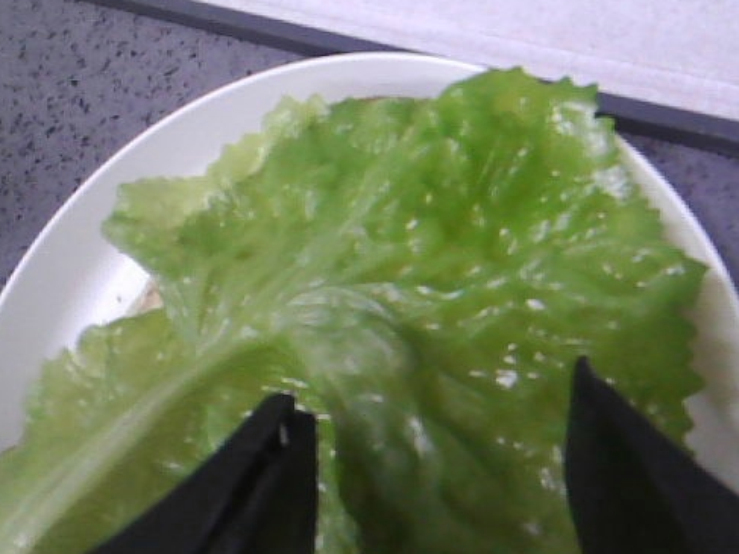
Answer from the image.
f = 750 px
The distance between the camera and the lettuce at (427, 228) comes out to 153 mm.
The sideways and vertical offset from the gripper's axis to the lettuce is 2 mm to the left and 19 mm up.
